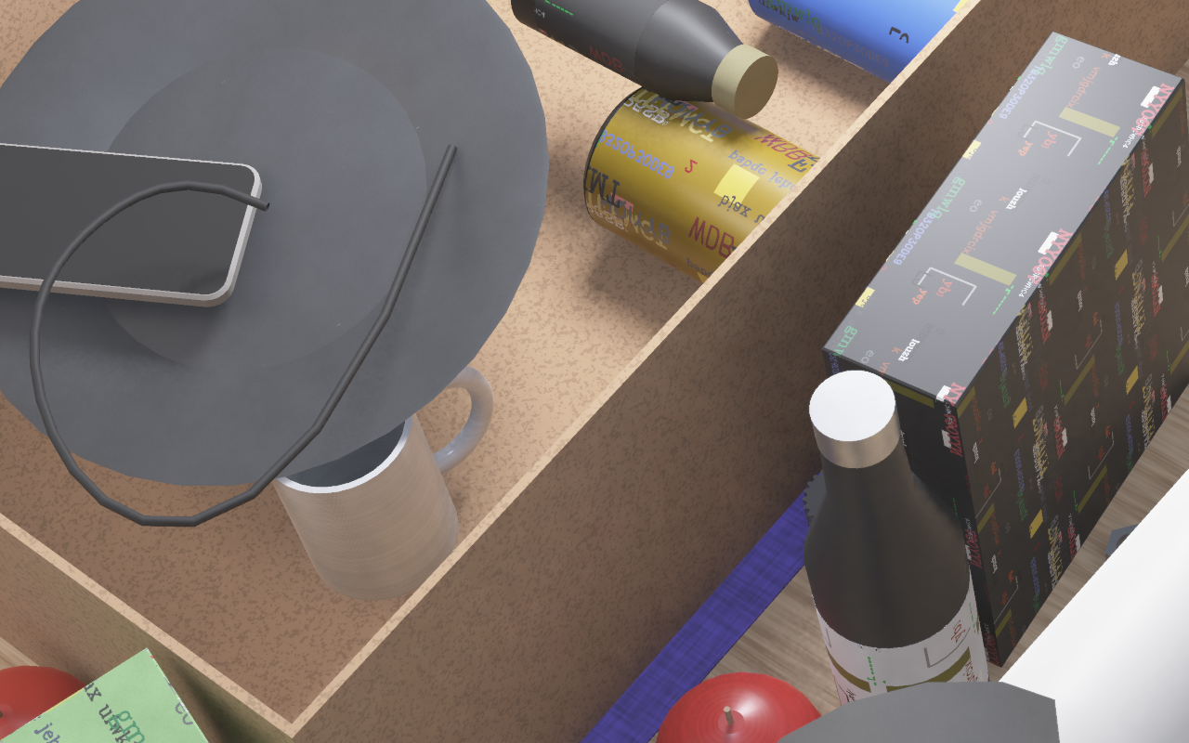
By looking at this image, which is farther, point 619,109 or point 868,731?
point 619,109

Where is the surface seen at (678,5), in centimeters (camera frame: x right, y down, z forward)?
(3.7, -16.1, 137.4)

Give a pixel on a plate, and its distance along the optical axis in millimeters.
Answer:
(322,241), 1347 millimeters

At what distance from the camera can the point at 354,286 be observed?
4.382 feet

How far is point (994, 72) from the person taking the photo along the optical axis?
4.287 ft

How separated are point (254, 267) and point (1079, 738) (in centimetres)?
54.1

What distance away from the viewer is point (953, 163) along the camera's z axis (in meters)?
1.316

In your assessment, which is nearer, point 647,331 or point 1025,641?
point 1025,641

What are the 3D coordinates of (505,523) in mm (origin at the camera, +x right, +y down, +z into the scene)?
(-33, 57, 1171)

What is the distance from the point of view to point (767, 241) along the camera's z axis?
1.225 metres

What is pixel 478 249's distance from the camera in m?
1.320

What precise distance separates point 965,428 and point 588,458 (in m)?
0.148

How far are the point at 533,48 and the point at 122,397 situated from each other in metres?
0.311

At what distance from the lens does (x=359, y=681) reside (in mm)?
1144

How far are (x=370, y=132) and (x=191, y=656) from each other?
0.300m

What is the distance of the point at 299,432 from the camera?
1.304 m

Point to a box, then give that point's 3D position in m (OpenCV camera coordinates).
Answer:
(1038,318), at (0.166, -0.020, 1.166)

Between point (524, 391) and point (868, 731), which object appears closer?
point (868, 731)

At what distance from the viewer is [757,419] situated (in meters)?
1.287
